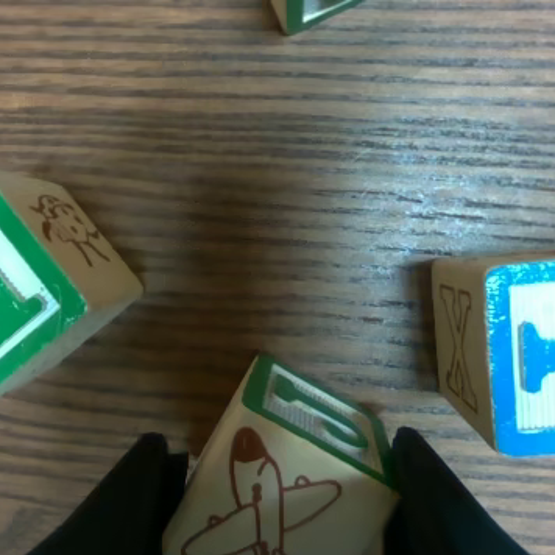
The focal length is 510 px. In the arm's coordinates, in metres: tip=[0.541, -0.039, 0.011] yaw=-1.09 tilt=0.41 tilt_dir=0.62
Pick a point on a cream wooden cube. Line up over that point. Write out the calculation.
Cream wooden cube: pixel (290, 496)
Spot straight below the gripper: (258, 461)
Offset right in the image: about 0.006 m
Offset up in the image: about 0.006 m, ignoring height (the point only appears below the landing spot because of the viewpoint)
Image right, in the arm's axes = (cos(yaw), sin(yaw)) = (cos(-1.09), sin(-1.09)) = (0.462, -0.887)
Image up, in the arm's axes = (-sin(yaw), cos(yaw)) = (0.887, 0.462)
Move = offset right * image right + offset up * image up = 0.006 * (0.462, -0.887) + 0.006 * (0.887, 0.462) = (0.008, -0.003) m
Target = tip + move = (0.541, -0.039) + (0.008, -0.003) = (0.549, -0.042) m
Length of the move = sqrt(0.008^2 + (-0.003)^2) = 0.009 m
Lined up before moving (within 0.02 m)? 0.009 < 0.02, so yes
